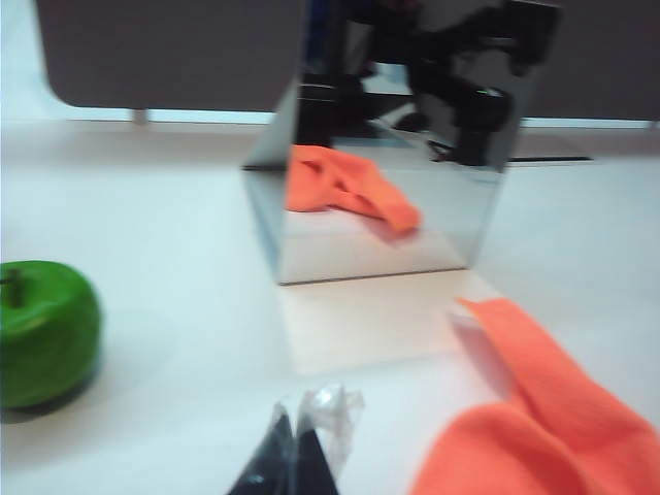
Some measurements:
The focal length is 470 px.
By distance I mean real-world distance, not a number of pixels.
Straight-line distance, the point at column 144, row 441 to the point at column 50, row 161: 366 millimetres.
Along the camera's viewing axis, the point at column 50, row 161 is 501 millimetres out.
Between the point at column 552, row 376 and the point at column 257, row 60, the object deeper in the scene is the point at column 257, row 60.
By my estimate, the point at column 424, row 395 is 326 millimetres from the camera.
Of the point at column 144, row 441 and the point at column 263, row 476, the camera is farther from the point at column 144, row 441.
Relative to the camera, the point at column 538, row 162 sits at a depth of 727 millimetres.
